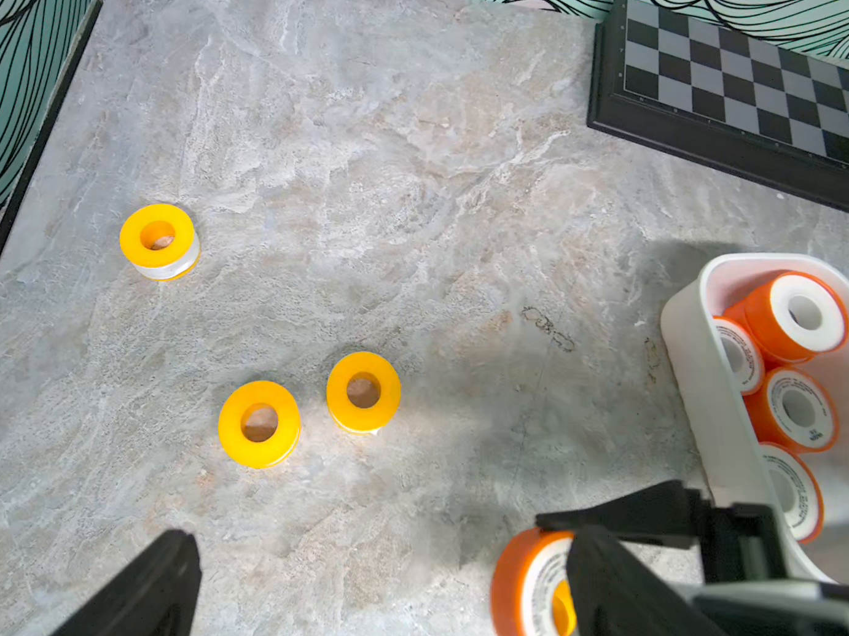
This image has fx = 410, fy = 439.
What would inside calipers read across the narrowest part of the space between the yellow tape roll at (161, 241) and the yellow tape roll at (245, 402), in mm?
119 millimetres
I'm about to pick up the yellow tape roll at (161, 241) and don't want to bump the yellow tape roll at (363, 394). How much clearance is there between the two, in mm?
157 millimetres
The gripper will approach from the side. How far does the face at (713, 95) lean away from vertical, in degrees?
89°
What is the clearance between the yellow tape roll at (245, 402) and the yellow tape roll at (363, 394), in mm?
23 millimetres
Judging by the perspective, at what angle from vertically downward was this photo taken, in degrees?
24°
